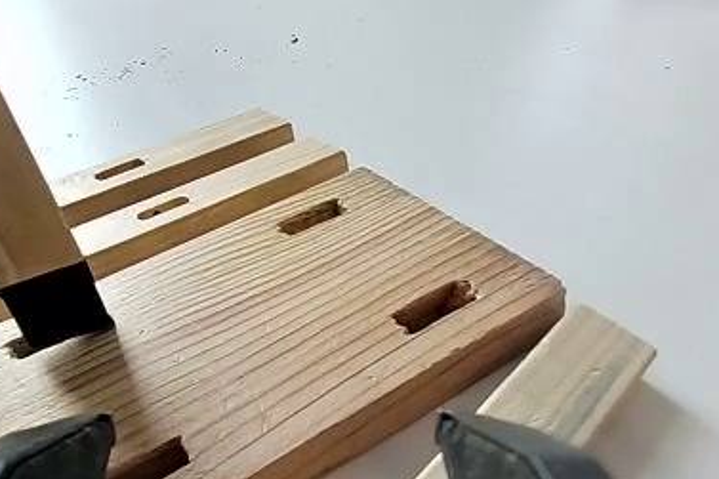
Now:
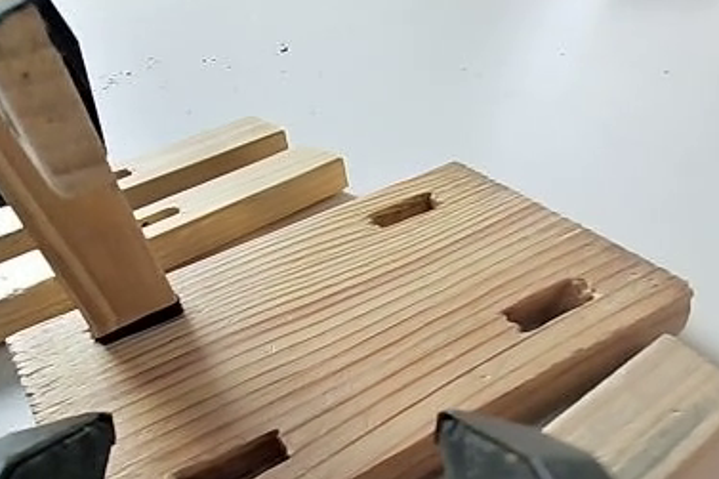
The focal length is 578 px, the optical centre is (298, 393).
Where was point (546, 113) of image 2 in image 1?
[547, 108]
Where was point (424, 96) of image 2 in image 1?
[429, 89]
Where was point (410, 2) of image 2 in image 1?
out of view
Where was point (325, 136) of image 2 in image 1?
[330, 130]
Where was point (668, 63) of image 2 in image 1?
[671, 59]
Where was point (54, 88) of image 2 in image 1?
moved
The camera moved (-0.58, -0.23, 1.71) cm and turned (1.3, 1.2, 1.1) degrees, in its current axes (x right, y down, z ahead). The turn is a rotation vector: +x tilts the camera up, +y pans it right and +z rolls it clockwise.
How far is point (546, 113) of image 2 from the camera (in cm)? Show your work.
Same point in image 1: (547, 108)
Lens distortion: small
Without the rotation = (547, 108) rotated by (-1.3, -1.2, -1.1) degrees = (525, 122)
Disparity in x = 525 − 546 = -21 px
Pixels from centre = 525 − 298 = 227 px
Depth = (focal length × move right − pixels from centre × move ahead) ÷ disparity = (578 × (-0.58) − 227 × 1.71) ÷ (-21) = (-335.24 − 388.17) ÷ (-21) = -723.41 ÷ (-21) = 34.4 cm
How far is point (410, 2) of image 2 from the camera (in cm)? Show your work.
Same point in image 1: out of view, so can't triangulate
Depth ≈ 51.5 cm
